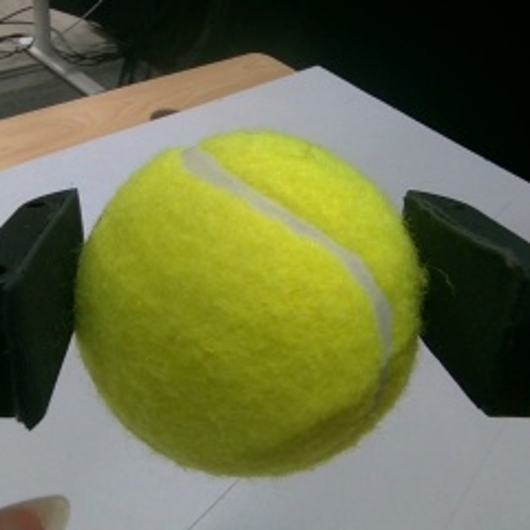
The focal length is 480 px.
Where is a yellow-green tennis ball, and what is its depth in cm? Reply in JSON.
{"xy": [250, 281], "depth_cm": 7.7}
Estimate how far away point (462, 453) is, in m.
0.289
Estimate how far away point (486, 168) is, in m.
0.547
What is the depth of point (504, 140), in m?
0.894
